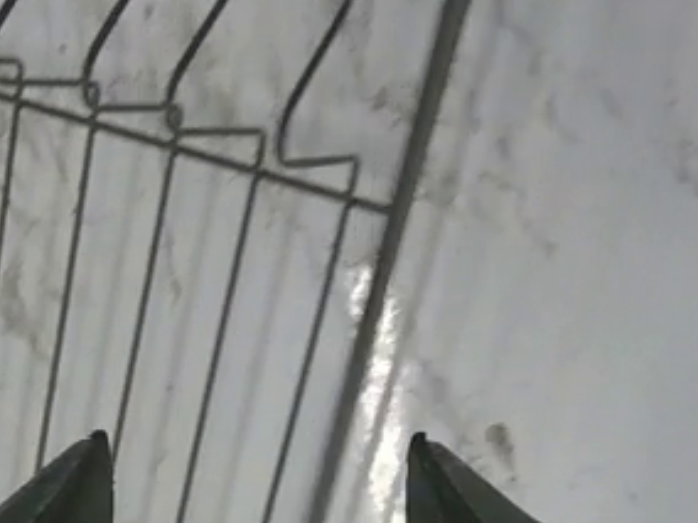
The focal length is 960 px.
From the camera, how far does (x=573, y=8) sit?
0.916 ft

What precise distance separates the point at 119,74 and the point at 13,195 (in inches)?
2.54

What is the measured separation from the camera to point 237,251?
32.2cm

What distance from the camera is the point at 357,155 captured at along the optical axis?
306mm

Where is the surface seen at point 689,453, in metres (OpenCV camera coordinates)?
(0.098, 0.056, 0.283)

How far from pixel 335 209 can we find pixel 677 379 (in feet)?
0.375

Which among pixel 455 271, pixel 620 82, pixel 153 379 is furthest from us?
pixel 153 379

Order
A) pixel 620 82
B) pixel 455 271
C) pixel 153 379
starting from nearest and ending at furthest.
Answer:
1. pixel 620 82
2. pixel 455 271
3. pixel 153 379

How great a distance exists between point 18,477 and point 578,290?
22.9 centimetres

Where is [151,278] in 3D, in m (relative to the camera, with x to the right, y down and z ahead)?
(-0.070, 0.006, 0.336)

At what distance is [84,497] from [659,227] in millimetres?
204

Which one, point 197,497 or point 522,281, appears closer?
point 522,281

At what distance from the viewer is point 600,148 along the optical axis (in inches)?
11.07

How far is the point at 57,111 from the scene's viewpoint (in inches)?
13.38

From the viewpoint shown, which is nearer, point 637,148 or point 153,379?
point 637,148

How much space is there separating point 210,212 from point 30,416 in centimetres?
11.5

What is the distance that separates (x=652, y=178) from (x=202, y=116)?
143mm

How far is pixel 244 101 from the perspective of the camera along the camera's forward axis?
0.317 metres

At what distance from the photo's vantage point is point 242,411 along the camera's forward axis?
1.088 feet

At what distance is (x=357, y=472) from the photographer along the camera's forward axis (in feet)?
1.050

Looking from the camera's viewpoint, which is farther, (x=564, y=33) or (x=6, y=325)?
(x=6, y=325)

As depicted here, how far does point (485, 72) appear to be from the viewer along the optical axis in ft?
0.950

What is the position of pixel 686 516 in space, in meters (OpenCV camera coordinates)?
(0.099, 0.075, 0.286)
